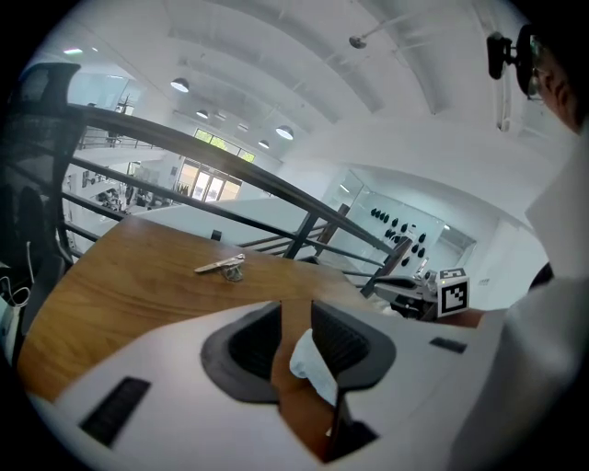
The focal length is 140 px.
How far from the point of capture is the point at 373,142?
2.364 metres

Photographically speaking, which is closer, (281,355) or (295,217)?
(281,355)

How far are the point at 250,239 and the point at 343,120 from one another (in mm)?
4218

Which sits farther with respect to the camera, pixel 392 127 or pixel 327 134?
pixel 327 134

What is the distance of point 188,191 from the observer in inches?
231.92

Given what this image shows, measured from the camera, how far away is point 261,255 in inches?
20.89

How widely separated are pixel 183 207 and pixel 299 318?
7.245ft

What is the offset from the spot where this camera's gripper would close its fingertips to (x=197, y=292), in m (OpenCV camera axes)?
(-0.221, 0.079, 0.141)

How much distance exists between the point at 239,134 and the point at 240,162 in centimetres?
627.6

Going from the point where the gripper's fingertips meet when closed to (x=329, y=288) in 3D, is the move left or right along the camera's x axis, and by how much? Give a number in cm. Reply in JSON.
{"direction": "right", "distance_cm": 13.8}

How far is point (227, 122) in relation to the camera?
4400 millimetres

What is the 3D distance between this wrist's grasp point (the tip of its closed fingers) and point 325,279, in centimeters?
55.6

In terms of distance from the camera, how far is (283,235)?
74.9 centimetres

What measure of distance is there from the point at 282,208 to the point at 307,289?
6.375 feet

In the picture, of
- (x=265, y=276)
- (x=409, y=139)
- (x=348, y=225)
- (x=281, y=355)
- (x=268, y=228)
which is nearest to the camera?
(x=281, y=355)

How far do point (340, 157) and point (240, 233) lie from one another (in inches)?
114.24

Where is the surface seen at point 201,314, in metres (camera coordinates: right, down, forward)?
(-0.184, 0.160, 0.217)

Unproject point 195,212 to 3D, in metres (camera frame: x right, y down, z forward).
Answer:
(-1.480, -0.308, 1.789)

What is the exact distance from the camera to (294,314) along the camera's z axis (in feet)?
1.133

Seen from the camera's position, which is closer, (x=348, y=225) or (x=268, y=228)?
(x=268, y=228)

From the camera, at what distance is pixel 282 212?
2321 millimetres

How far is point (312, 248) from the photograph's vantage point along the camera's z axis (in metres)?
2.948

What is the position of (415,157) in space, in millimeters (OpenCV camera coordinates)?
(1907, -1190, 1613)

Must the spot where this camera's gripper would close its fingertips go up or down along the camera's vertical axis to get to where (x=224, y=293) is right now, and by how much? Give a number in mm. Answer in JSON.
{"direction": "down", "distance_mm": 92}

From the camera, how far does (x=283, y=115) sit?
417.4cm

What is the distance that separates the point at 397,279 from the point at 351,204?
4576mm

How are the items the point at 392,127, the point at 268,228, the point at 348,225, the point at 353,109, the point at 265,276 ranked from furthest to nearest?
1. the point at 353,109
2. the point at 392,127
3. the point at 348,225
4. the point at 268,228
5. the point at 265,276
